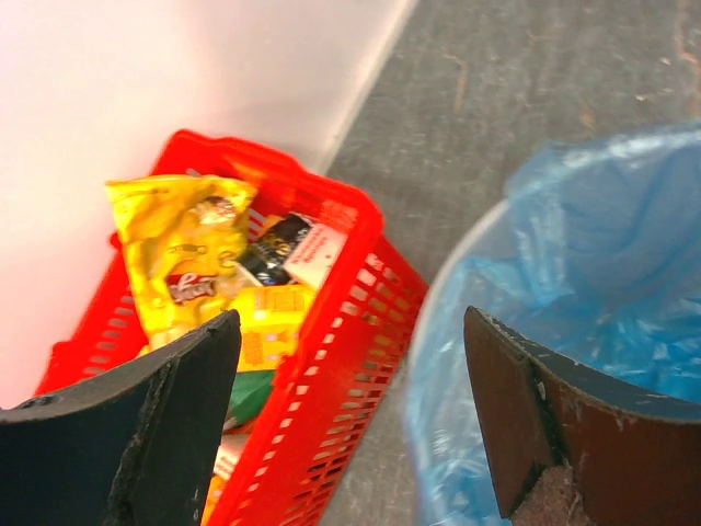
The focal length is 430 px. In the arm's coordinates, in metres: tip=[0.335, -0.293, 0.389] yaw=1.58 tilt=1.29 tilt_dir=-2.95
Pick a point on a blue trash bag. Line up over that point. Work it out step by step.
Blue trash bag: at (597, 279)
Where the gripper would land: (448, 358)
Gap right in the picture ≈ 0.073 m
Gap up in the picture ≈ 0.055 m
Picture right, in the arm's axes = (cos(yaw), sin(yaw)) = (cos(1.58), sin(1.58)) = (-0.009, 1.000)
Picture up, in the arm's axes = (-sin(yaw), cos(yaw)) = (-1.000, -0.009)
Move = gap right × picture right + gap up × picture up = 0.073 × (-0.009, 1.000) + 0.055 × (-1.000, -0.009) = (-0.056, 0.073) m
Goal = tip + move = (0.335, -0.293) + (-0.056, 0.073) = (0.279, -0.220) m
Length of the move = √((-0.056)² + 0.073²) = 0.092 m
Lined up already (within 0.02 m)? 0.092 ≥ 0.02, so no
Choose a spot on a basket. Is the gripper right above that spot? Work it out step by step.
Basket: at (330, 389)
Where the gripper would land: (448, 358)
Gap right in the picture ≈ -0.164 m
Gap up in the picture ≈ 0.002 m
Picture right, in the arm's axes = (cos(yaw), sin(yaw)) = (cos(1.58), sin(1.58)) = (-0.009, 1.000)
Picture up, in the arm's axes = (-sin(yaw), cos(yaw)) = (-1.000, -0.009)
Move = gap right × picture right + gap up × picture up = -0.164 × (-0.009, 1.000) + 0.002 × (-1.000, -0.009) = (-0.001, -0.164) m
Goal = tip + move = (0.335, -0.293) + (-0.001, -0.164) = (0.334, -0.457) m
Length of the move = √((-0.001)² + (-0.164)²) = 0.164 m
Lined up (within 0.02 m)? 0.164 ≥ 0.02, so no
